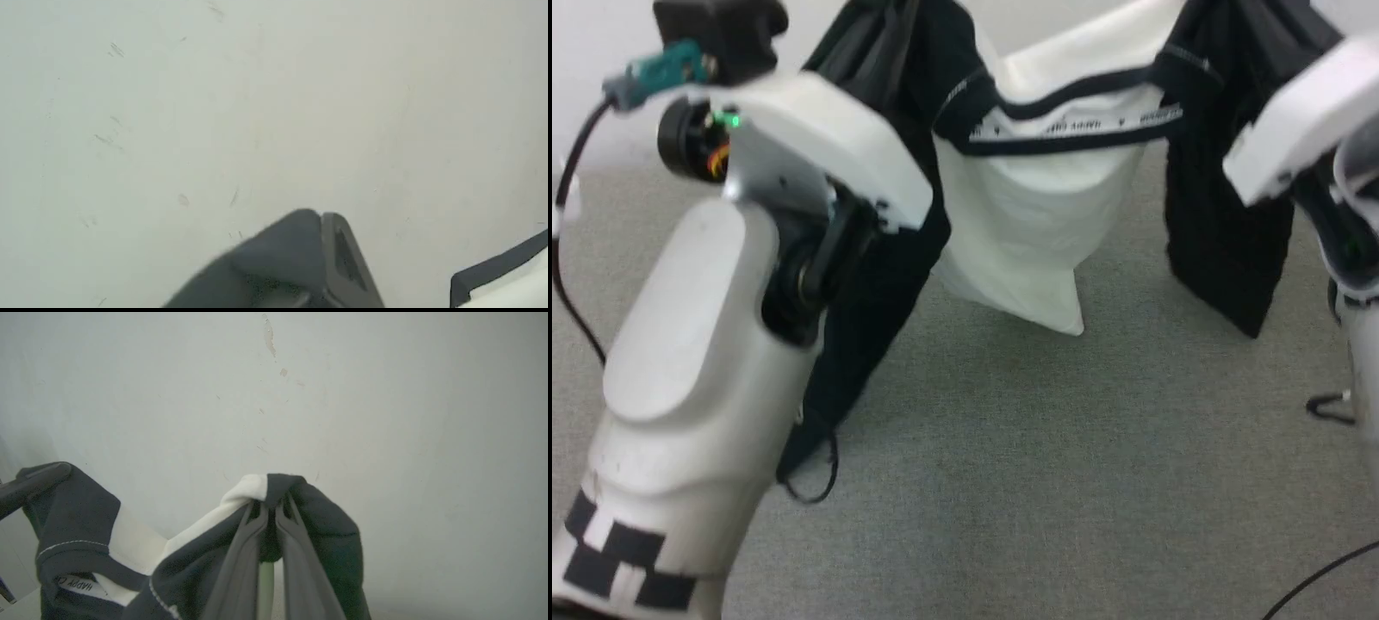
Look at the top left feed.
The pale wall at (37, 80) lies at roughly 437 millimeters from the camera.
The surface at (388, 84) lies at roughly 553 millimeters from the camera.
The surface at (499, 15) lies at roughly 587 millimeters from the camera.
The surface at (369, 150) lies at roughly 573 millimeters from the camera.
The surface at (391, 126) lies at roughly 573 millimeters from the camera.
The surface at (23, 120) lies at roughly 443 millimeters from the camera.
